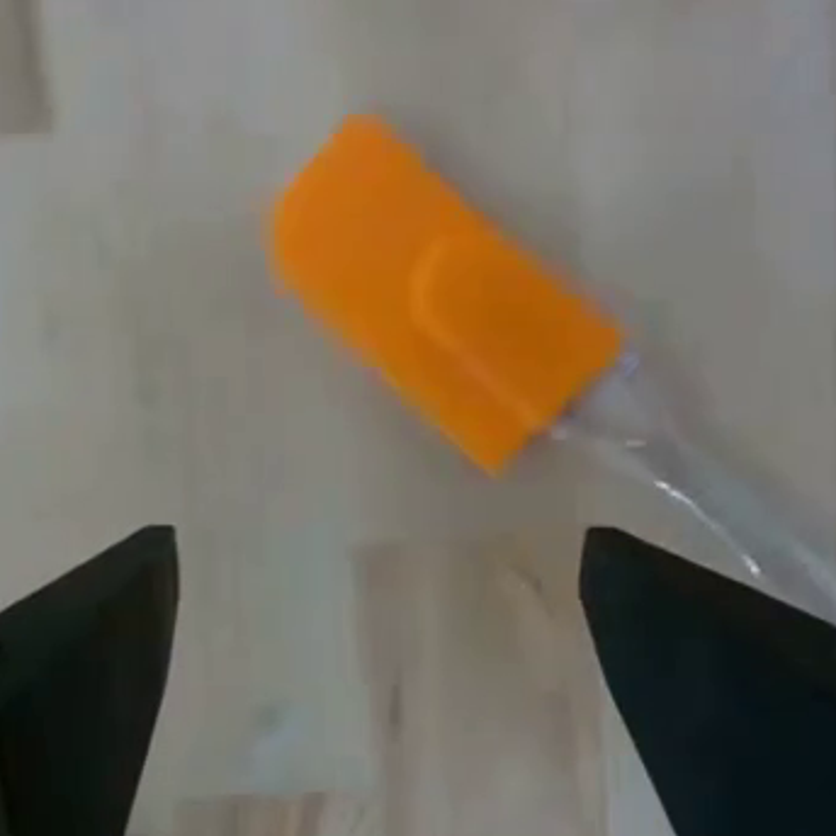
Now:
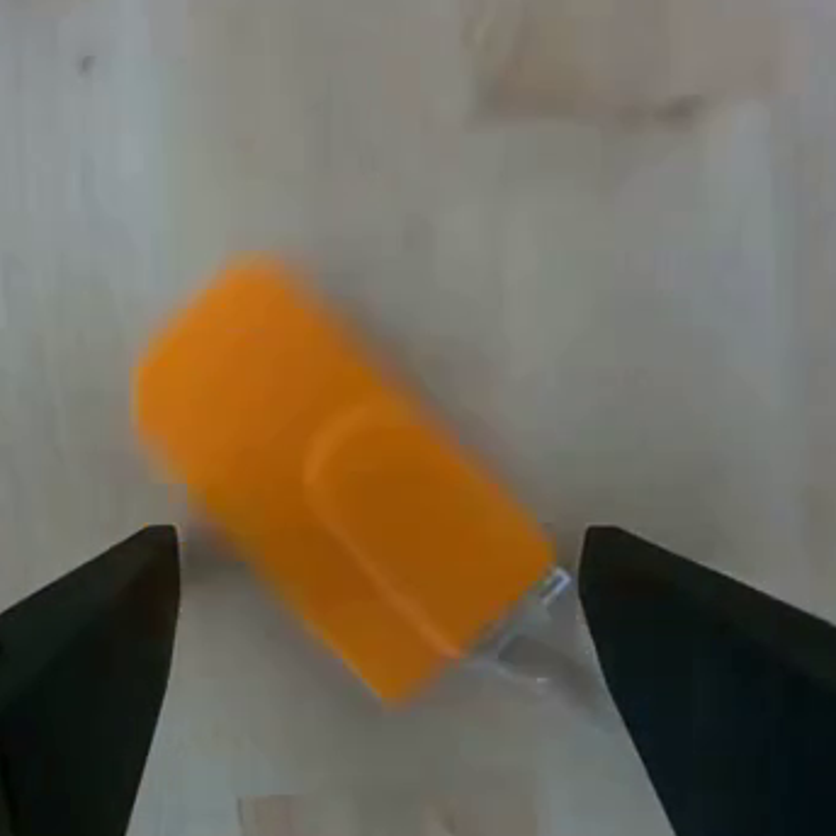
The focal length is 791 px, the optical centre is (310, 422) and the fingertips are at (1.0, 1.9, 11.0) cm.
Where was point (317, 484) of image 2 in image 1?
[419, 299]
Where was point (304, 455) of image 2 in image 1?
[409, 277]
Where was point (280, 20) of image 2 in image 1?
out of view
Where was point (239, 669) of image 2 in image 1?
[355, 448]
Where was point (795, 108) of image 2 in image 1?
out of view
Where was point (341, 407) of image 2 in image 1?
[437, 235]
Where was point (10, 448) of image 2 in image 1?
[170, 283]
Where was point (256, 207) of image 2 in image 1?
[367, 65]
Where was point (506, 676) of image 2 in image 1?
[589, 444]
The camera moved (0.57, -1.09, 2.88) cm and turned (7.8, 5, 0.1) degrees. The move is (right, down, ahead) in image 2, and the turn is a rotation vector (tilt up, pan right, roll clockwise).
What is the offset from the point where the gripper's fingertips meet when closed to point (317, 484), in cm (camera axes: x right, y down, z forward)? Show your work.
Match in image 1: (419, 299)
Lens distortion: small
Corrected for the turn = (419, 299) rotated by (-7.8, -5, -0.1) degrees = (348, 408)
Disparity in y = 408 - 484 = -76 px
Pixels from centre = 408 - 422 = -14 px
Depth = (focal length * move down - pixels from centre * move ahead) / disparity = (791 * (-1.09) - (-14) * 2.88) / (-76) = (-862.19 - (-40.32)) / (-76) = -821.87 / (-76) = 10.8 cm
Right of the camera = (x - centre x) * depth / focal length = (317 - 310) * 10.8 / 791 = 0.1 cm
Down from the camera = (y - centre y) * depth / focal length = (484 - 422) * 10.8 / 791 = 0.8 cm
Offset = (right, down, depth) - fingertips = (0.1, 0.8, 10.8) - (1.0, 1.9, 11.0) = (-0.9, -1.1, -0.2) cm
If I closed now, would that point be between the fingertips? maybe
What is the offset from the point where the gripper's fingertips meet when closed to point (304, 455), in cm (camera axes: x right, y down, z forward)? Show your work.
Match in image 1: (409, 277)
Lens distortion: small
Corrected for the turn = (409, 277) rotated by (-7.8, -5, -0.1) degrees = (338, 387)
Disparity in y = 387 - 455 = -68 px
Pixels from centre = 387 - 422 = -35 px
Depth = (focal length * move down - pixels from centre * move ahead) / disparity = (791 * (-1.09) - (-35) * 2.88) / (-68) = (-862.19 - (-100.8)) / (-68) = -761.39 / (-68) = 11.2 cm
Right of the camera = (x - centre x) * depth / focal length = (304 - 310) * 11.2 / 791 = -0.1 cm
Down from the camera = (y - centre y) * depth / focal length = (455 - 422) * 11.2 / 791 = 0.5 cm
Offset = (right, down, depth) - fingertips = (-0.1, 0.5, 11.2) - (1.0, 1.9, 11.0) = (-1.1, -1.4, 0.2) cm
If I closed now, would that point be between the fingertips? maybe
